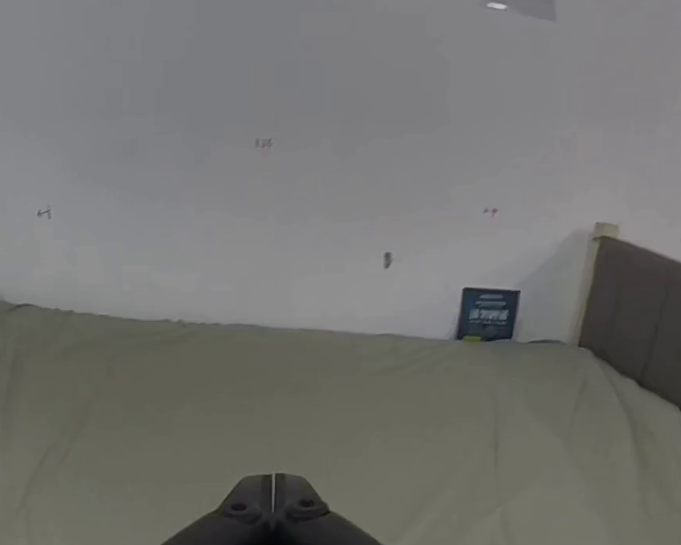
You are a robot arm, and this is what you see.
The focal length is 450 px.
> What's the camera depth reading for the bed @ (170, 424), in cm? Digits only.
65.1
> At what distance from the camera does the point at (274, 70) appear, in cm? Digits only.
106.3
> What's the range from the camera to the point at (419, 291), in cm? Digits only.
122.3
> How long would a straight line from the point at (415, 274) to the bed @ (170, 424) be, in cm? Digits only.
77.0
